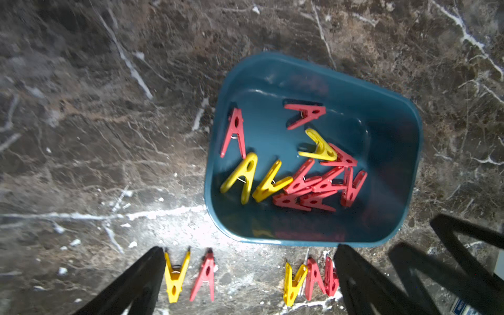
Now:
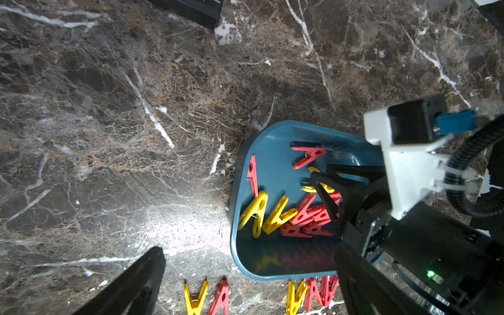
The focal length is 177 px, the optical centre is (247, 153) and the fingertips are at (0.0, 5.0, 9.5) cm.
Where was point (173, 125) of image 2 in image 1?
[151, 73]
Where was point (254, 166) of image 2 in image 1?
[240, 122]
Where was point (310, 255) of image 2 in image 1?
[306, 226]
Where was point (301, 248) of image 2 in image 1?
[297, 220]
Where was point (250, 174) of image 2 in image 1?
[235, 130]
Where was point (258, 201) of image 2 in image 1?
[245, 163]
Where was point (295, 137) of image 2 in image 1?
[288, 93]
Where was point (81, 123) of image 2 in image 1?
[53, 64]
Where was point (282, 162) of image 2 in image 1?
[274, 122]
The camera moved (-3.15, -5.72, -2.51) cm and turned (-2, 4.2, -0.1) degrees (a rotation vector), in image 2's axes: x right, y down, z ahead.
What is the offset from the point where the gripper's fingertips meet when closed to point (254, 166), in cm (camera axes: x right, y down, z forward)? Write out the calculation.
In image 1: (240, 122)
Lens distortion: small
Corrected for the turn = (240, 122) rotated by (2, -4.2, 0.1) degrees = (227, 115)
Parallax in y = 115 - 166 = -51 px
Pixels from centre = 115 - 153 = -38 px
Depth = (focal length * move down - pixels from centre * move ahead) / parallax = (177 * (-5.72) - (-38) * (-2.51)) / (-51) = (-1012.44 - 95.38) / (-51) = -1107.82 / (-51) = 21.7 cm
Right of the camera = (x - centre x) * depth / focal length = (254 - 247) * 21.7 / 177 = 0.9 cm
Down from the camera = (y - centre y) * depth / focal length = (166 - 153) * 21.7 / 177 = 1.6 cm
Offset = (right, down, depth) - fingertips = (0.9, 1.6, 21.7) - (0.0, 5.0, 9.5) = (0.9, -3.4, 12.2) cm
Between the fingers? no
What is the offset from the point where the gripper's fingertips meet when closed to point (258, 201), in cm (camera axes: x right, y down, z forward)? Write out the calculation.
In image 1: (245, 163)
Lens distortion: small
Corrected for the turn = (245, 163) rotated by (2, -4.2, 0.1) degrees = (232, 157)
Parallax in y = 157 - 201 = -44 px
Pixels from centre = 157 - 153 = 4 px
Depth = (focal length * move down - pixels from centre * move ahead) / parallax = (177 * (-5.72) - 4 * (-2.51)) / (-44) = (-1012.44 - (-10.04)) / (-44) = -1002.4 / (-44) = 22.8 cm
Right of the camera ≈ 1.4 cm
Down from the camera ≈ 5.9 cm
Offset = (right, down, depth) - fingertips = (1.4, 5.9, 22.8) - (0.0, 5.0, 9.5) = (1.4, 0.9, 13.3) cm
Between the fingers? no
